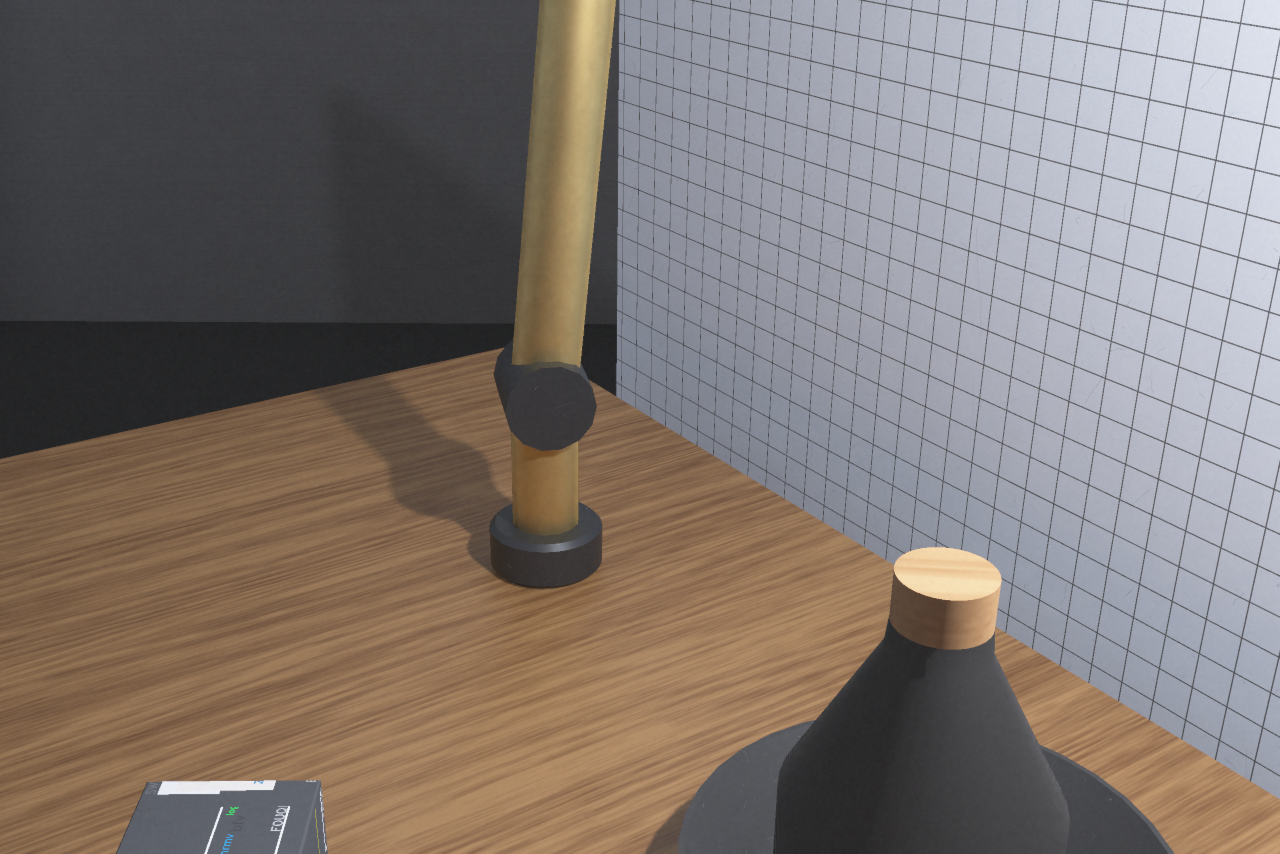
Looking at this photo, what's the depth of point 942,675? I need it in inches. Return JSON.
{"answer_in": 16.0}

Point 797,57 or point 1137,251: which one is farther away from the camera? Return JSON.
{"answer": "point 797,57"}

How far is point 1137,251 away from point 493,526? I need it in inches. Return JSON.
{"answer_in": 18.5}

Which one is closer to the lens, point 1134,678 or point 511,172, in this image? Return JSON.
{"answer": "point 1134,678"}

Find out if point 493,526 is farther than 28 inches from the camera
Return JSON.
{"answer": true}

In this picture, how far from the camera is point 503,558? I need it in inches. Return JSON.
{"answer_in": 39.4}

